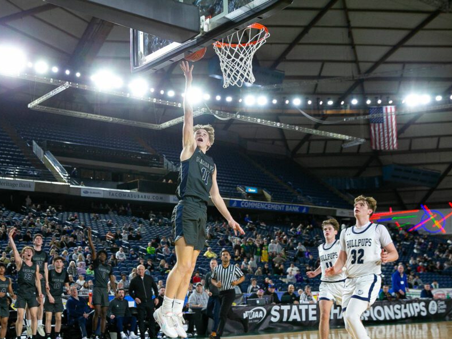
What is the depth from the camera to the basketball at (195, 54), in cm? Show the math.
Edge pixels: (184, 59), (206, 49)
True size across the view ≈ 26.3 cm
Apparent size = √((206 − 184)² + (59 − 49)²) = 24 px
Focal length ≈ 530 px
Depth = focal length × true size / apparent size = 530 × 26.3 / 24 = 580.8 cm
